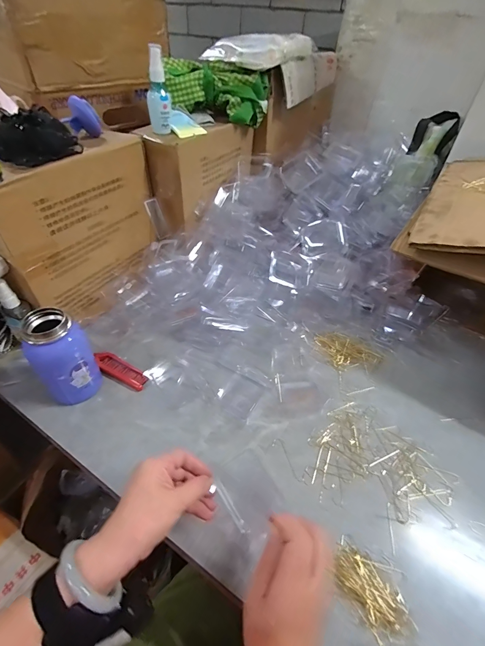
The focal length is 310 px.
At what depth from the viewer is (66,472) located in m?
0.66

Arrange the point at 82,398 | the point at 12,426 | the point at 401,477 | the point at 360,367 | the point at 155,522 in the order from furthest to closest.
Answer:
the point at 12,426
the point at 360,367
the point at 82,398
the point at 401,477
the point at 155,522

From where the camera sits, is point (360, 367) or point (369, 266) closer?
point (360, 367)

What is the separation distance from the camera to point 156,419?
0.46 m

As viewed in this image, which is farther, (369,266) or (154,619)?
(369,266)

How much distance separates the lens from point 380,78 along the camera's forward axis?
845 mm

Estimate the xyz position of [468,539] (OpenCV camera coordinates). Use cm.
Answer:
(27.3, 26.1, 37.9)

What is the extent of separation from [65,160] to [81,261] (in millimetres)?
153

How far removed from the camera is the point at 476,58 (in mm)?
703

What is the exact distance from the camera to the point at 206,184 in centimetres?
64.9

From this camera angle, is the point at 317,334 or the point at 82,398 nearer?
the point at 82,398

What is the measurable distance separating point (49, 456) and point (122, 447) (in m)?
0.34

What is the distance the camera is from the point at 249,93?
0.62 meters

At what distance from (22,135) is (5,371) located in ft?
1.17

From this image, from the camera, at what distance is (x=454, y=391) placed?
535 millimetres

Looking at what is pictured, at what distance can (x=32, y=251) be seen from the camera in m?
0.45

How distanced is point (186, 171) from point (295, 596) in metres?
0.61

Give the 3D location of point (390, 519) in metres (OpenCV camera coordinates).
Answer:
(0.181, 0.241, 0.385)

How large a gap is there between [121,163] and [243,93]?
0.29 meters

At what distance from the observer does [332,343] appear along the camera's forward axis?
1.895 feet

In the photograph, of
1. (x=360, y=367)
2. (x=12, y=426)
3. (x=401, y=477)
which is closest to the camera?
(x=401, y=477)

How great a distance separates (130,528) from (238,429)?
0.20 meters

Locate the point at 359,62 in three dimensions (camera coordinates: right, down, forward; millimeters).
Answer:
(320, -710, 856)
